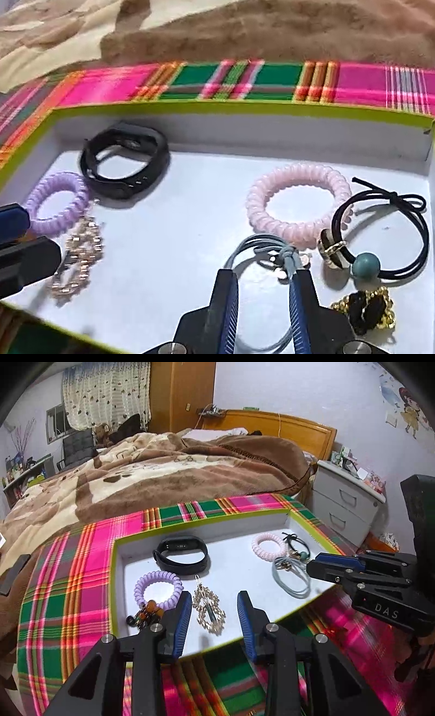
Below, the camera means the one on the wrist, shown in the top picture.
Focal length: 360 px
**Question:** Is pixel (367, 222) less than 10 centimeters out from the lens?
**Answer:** No

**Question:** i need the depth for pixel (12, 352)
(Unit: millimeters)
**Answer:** 164 millimeters

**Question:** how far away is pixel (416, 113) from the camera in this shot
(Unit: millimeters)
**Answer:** 179 millimeters

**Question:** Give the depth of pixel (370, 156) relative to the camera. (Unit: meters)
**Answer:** 0.201 meters

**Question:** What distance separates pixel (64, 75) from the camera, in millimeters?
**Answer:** 407 millimeters

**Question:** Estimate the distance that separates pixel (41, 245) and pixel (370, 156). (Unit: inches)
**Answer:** 7.2 inches

